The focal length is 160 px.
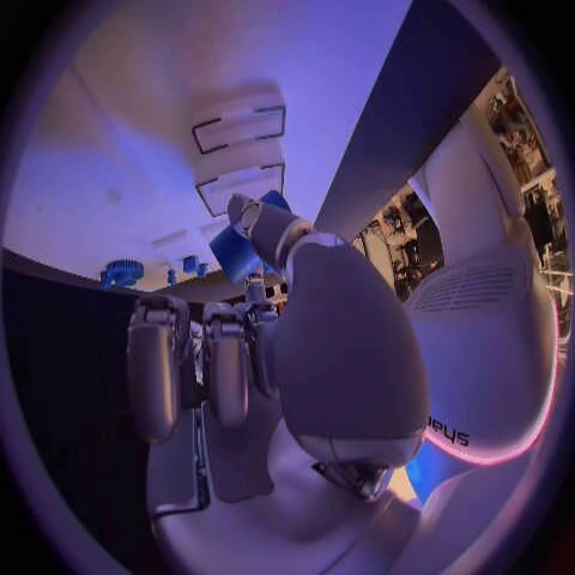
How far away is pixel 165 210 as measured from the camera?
0.129 m

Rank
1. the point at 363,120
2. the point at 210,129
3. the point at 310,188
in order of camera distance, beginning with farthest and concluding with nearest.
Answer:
the point at 310,188 → the point at 363,120 → the point at 210,129

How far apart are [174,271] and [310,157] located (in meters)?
0.259

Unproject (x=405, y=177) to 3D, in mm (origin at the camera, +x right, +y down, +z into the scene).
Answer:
(177, -127, 173)

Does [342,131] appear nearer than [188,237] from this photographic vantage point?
Yes

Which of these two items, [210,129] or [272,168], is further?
[272,168]

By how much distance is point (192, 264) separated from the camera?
217 millimetres

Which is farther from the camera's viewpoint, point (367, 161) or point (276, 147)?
point (367, 161)

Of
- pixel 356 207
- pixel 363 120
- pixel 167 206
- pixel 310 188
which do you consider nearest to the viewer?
pixel 363 120

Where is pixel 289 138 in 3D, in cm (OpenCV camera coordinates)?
(0.4, -9.2, 10.4)

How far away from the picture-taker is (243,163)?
0.102 metres

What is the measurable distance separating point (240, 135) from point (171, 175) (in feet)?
0.216

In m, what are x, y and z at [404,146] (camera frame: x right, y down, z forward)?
(0.131, -0.123, 0.120)

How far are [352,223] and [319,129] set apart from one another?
21.6 cm

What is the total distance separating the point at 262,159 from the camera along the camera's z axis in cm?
10.5

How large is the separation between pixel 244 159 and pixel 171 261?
19.7cm

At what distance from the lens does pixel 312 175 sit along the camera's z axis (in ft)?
0.489

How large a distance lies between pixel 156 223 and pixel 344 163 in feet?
0.682

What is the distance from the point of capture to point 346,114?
90mm

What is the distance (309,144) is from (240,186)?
0.065m

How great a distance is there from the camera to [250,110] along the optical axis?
7.2cm

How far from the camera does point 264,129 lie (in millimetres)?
85

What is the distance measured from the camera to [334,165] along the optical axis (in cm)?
14.2
